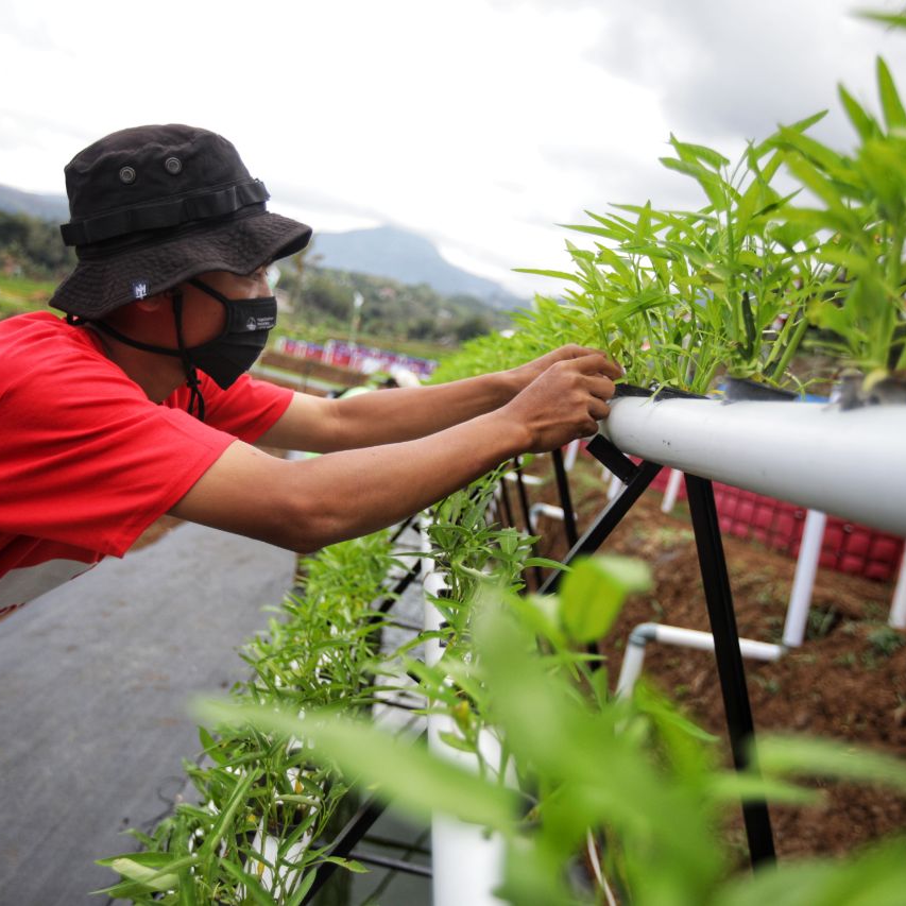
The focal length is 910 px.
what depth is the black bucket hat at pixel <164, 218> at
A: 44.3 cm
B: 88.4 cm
B

